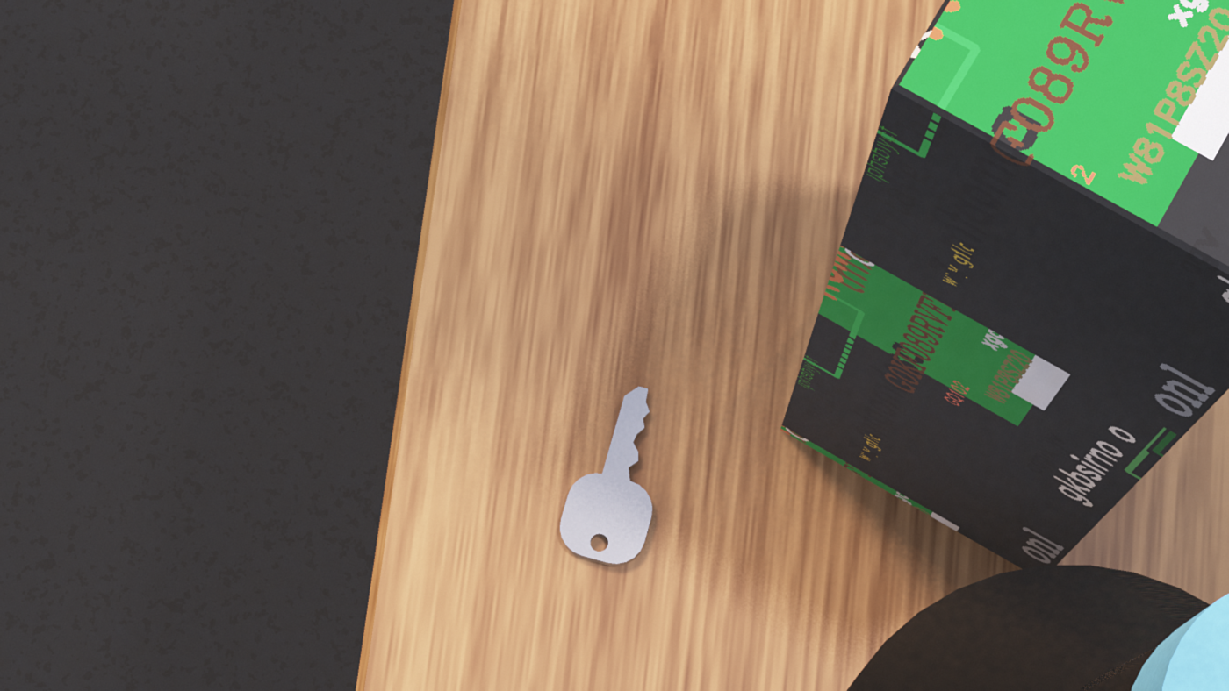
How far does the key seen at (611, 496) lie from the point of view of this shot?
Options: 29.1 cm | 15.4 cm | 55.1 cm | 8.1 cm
55.1 cm
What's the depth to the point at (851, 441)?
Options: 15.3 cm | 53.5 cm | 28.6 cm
53.5 cm
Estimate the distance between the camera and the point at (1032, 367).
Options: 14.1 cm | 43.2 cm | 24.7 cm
43.2 cm
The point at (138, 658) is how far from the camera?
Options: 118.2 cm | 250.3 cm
118.2 cm
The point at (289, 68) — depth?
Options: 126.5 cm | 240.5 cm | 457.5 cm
126.5 cm
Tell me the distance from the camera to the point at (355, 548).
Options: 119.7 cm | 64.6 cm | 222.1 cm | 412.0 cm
119.7 cm
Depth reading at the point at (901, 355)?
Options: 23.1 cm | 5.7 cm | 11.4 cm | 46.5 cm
46.5 cm
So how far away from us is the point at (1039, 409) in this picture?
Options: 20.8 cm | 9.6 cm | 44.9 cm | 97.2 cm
44.9 cm
